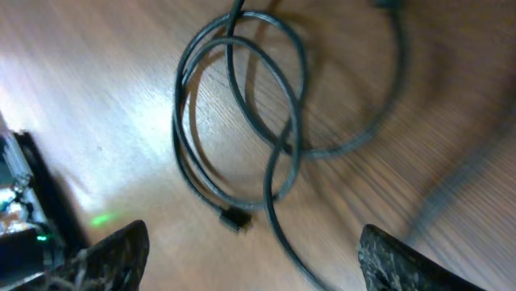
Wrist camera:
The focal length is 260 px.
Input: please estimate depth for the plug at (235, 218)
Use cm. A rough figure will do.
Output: About 21 centimeters.
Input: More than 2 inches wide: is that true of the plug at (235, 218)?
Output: No.
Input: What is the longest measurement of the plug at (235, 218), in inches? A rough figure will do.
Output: Estimated 1 inch.
